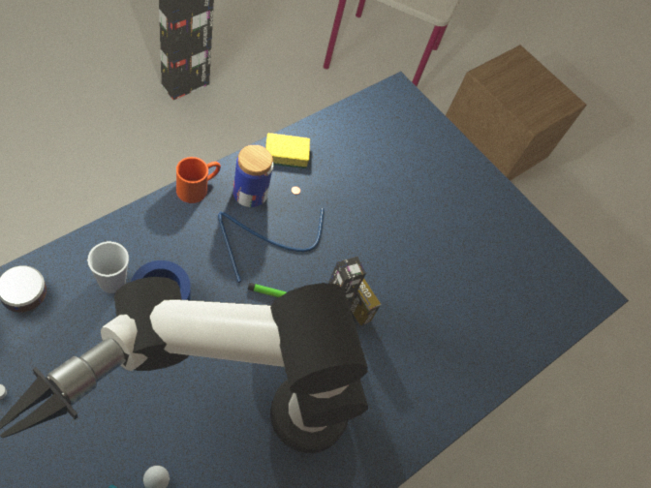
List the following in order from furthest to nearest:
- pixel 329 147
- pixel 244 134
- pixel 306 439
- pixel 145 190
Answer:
pixel 244 134 → pixel 145 190 → pixel 329 147 → pixel 306 439

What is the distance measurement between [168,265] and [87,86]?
1.67 m

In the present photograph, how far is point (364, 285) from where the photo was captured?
52.86 inches

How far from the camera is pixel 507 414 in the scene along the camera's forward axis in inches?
91.73

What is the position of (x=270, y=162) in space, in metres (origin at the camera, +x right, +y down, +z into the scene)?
(-0.110, -0.165, 1.391)

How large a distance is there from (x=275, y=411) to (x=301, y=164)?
1.873 ft

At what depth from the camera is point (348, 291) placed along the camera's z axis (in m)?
1.28

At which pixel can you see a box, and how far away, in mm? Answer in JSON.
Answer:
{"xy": [364, 304], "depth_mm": 1331}

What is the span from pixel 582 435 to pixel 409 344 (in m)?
1.25

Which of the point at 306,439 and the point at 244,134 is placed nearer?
the point at 306,439

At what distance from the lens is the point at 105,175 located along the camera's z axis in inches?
99.05

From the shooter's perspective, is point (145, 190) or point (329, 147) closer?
point (329, 147)

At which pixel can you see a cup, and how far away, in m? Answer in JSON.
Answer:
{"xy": [108, 264], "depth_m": 1.326}

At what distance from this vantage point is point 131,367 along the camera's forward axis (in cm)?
106.1

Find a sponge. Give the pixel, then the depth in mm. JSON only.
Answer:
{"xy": [289, 150], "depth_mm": 1534}

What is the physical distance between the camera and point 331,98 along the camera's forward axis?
290.8 cm

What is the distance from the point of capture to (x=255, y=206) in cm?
147.6

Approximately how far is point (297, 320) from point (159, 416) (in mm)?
465

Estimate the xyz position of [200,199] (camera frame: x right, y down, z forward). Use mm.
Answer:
(-267, -94, 1460)

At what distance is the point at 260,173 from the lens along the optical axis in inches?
54.33
